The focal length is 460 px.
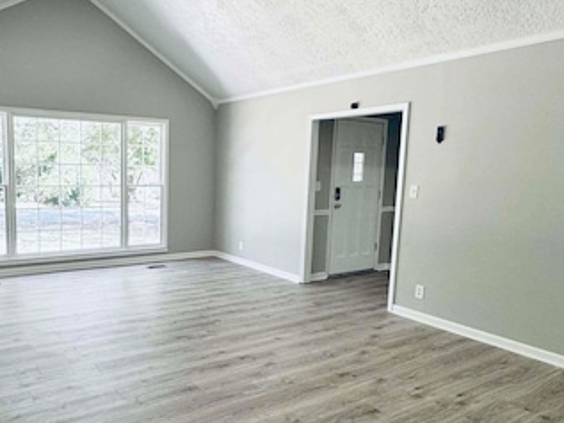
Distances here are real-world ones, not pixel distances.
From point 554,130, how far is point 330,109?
7.31 feet

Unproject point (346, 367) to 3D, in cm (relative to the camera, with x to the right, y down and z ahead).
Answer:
(41, 113, 345)

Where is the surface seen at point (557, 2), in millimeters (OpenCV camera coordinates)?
(1781, -1405, 3604)

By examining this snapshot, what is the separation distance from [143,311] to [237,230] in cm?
275

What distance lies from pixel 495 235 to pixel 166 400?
2.99 meters

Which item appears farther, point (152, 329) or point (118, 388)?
point (152, 329)

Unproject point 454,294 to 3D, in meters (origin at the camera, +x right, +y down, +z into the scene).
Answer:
(1.45, 0.74, 4.48)

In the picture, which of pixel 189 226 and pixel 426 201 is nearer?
pixel 426 201

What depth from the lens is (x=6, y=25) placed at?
501cm

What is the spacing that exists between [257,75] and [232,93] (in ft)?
2.72

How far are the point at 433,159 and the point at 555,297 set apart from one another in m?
1.48

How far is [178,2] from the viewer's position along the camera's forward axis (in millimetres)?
5073

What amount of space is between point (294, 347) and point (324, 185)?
2.73 meters

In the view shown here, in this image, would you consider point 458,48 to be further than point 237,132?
No

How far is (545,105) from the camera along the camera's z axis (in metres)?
3.93

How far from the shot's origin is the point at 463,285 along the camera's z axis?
4.41 meters

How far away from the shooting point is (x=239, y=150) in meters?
6.77

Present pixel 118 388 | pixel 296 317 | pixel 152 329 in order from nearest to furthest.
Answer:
pixel 118 388 < pixel 152 329 < pixel 296 317

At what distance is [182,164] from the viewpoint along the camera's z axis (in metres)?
6.80

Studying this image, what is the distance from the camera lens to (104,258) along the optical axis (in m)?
6.05

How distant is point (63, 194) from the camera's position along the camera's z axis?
18.5ft

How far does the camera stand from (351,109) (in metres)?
5.26

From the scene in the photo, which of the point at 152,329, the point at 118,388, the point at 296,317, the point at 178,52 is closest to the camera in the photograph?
the point at 118,388
